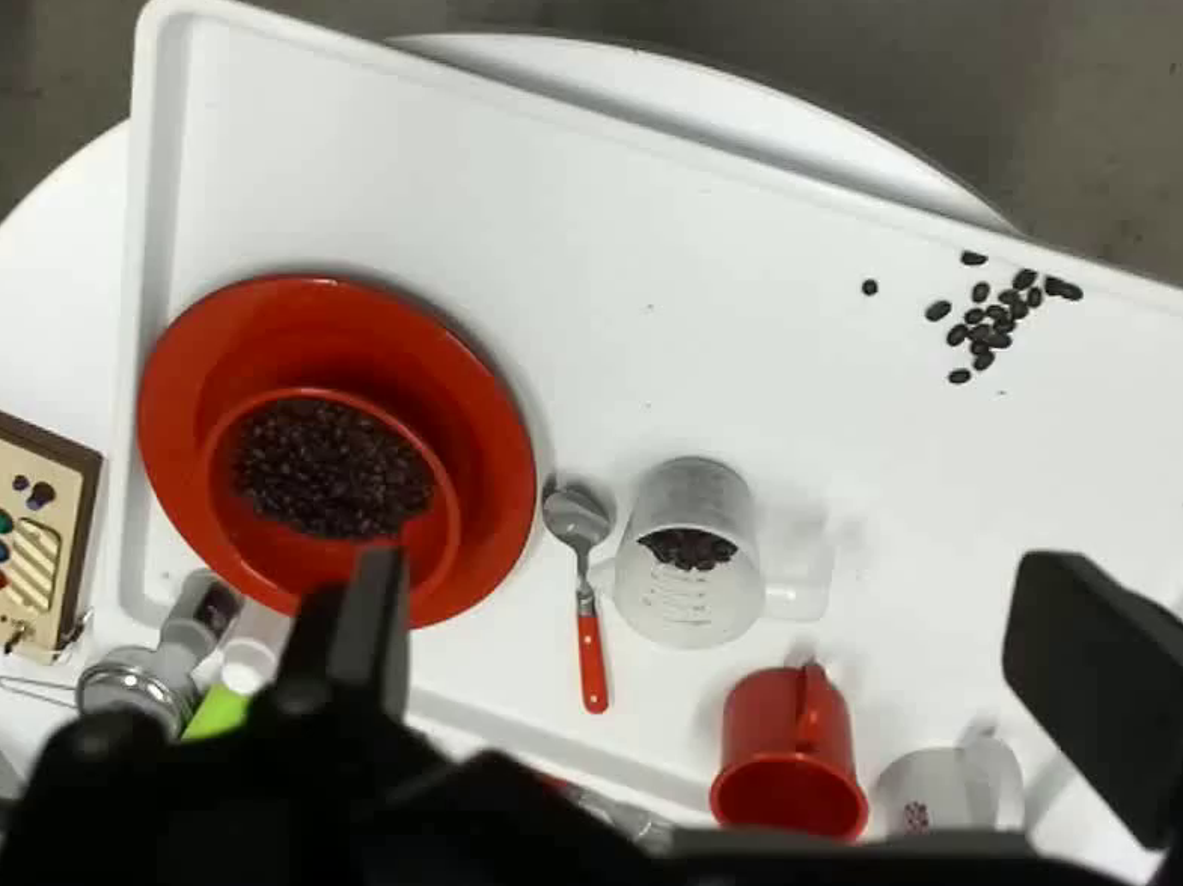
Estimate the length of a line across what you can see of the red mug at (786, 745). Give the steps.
True span ≈ 8.3 cm
Edge pixels: (722, 737), (852, 755)
Apparent span = √((852 - 722)² + (755 - 737)²) = 131 px
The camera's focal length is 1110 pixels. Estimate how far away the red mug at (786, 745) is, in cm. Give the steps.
Depth = focal length · true span / apparent span = 1110 · 8.3 / 131 = 70.3 cm
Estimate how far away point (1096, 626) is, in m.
0.137
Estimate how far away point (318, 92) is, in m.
0.594
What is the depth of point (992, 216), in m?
0.549
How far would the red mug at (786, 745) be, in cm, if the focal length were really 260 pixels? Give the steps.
Depth = focal length · true span / apparent span = 260 · 8.3 / 131 = 16.5 cm
